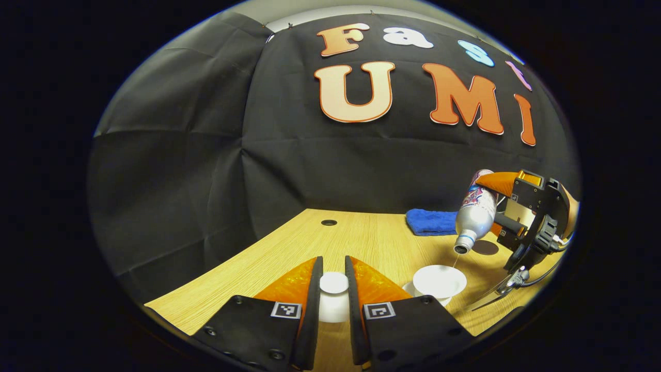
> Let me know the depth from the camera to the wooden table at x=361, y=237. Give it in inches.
I'd estimate 18.0 in.
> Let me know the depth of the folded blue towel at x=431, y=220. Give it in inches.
I'd estimate 19.0 in.
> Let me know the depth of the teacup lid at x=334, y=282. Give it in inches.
I'd estimate 3.9 in.
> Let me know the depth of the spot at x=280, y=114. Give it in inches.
I'd estimate 23.5 in.
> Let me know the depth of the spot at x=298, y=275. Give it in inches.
I'd estimate 4.2 in.
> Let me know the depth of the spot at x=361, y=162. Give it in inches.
I'd estimate 24.0 in.
